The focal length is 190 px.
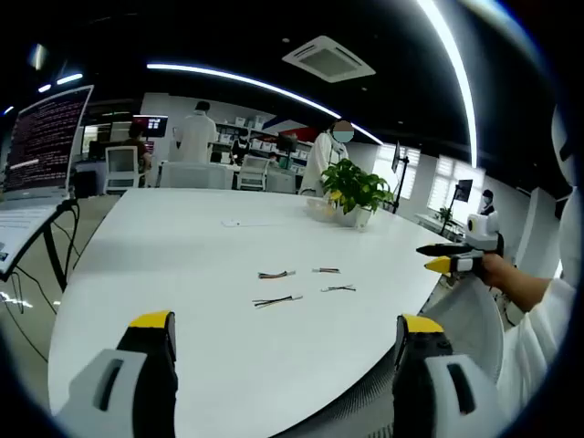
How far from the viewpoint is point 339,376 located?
205mm

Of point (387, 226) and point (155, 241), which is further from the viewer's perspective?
point (387, 226)

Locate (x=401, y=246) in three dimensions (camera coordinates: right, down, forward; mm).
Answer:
(551, 97, 835)

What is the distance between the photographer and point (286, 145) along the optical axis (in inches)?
170.22

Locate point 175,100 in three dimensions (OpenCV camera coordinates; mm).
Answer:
(-3163, -3517, 3812)

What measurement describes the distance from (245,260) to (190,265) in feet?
0.445

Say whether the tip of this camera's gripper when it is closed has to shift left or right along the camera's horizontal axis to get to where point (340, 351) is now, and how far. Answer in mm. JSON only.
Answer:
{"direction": "right", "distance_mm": 84}

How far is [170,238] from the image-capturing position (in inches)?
18.11

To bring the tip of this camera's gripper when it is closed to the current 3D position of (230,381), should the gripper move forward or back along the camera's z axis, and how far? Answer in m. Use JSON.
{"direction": "forward", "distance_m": 0.047}

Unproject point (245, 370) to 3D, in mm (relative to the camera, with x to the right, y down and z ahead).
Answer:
(-56, 185, 194)

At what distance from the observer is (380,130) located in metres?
4.695

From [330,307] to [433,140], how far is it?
5411 millimetres

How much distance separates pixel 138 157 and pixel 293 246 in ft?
7.135

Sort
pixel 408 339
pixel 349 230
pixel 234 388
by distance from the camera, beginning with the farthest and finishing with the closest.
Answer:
pixel 349 230
pixel 234 388
pixel 408 339

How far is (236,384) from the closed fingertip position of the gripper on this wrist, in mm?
161

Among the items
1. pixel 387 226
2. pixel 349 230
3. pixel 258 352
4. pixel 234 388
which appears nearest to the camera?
pixel 234 388

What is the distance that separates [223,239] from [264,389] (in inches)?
16.97

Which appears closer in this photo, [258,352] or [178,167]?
[258,352]

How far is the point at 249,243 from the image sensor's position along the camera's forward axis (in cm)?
55.5

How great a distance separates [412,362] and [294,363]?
0.706 ft

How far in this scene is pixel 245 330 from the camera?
0.857 ft

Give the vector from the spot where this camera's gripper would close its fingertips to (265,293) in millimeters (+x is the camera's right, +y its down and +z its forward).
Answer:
(-45, 79, 236)

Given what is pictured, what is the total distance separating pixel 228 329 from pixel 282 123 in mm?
6778

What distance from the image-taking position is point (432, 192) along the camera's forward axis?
444.3cm

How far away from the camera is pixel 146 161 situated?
1686 mm

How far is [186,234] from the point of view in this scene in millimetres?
511

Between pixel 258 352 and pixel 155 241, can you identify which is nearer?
pixel 258 352
